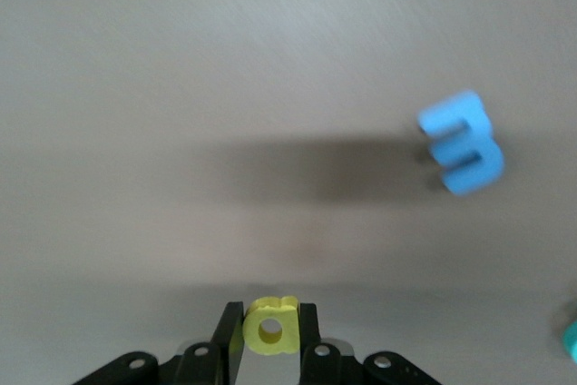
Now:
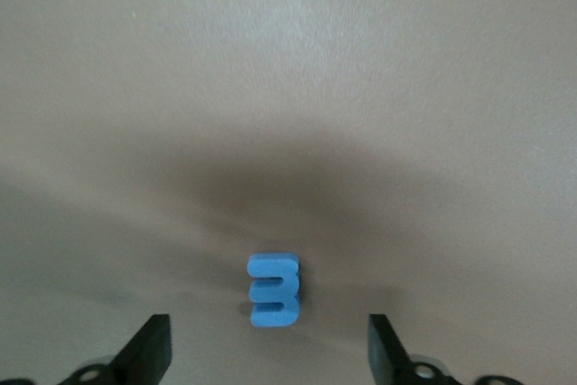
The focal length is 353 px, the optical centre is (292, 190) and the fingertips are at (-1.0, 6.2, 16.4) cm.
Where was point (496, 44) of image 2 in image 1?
out of view
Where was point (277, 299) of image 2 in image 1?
[471, 151]
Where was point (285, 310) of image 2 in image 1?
[486, 162]
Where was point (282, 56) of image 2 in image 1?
out of view
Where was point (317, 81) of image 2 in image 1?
out of view
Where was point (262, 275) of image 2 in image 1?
[442, 129]
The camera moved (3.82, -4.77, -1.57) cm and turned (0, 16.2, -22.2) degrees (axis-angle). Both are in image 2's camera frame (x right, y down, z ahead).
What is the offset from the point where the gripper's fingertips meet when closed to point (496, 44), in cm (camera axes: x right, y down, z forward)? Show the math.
Match in image 1: out of view, so can't triangulate
Estimated depth ≈ 14.6 cm
Right of the camera ≈ 8.6 cm
Down from the camera ≈ -6.1 cm
Offset = (right, down, depth) − fingertips = (8.6, -6.1, 14.6) − (-1.0, 6.2, 16.4) = (9.6, -12.3, -1.8) cm
Between the fingers? no
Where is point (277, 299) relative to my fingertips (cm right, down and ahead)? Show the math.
Match in image 1: (471, 151)
Lens distortion: small
With the camera's turn undone = (471, 151) rotated by (0, -16.2, 22.2) degrees = (362, 201)
Disparity in y = 201 − 299 = -98 px
Pixels from centre = 201 − 190 = 11 px
Depth = (focal length × move down − pixels from centre × move ahead) ÷ disparity = (353 × (-4.77) − 11 × (-1.57)) ÷ (-98) = (-1683.81 − (-17.27)) ÷ (-98) = -1666.54 ÷ (-98) = 17.0 cm
Right of the camera = (x − centre x) × depth ÷ focal length = (277 − 292) × 17.0 ÷ 353 = -0.7 cm
Down from the camera = (y − centre y) × depth ÷ focal length = (299 − 190) × 17.0 ÷ 353 = 5.2 cm
Offset = (right, down, depth) − fingertips = (-0.7, 5.2, 17.0) − (-1.0, 6.2, 16.4) = (0.3, -1.0, 0.6) cm
Between the fingers? maybe
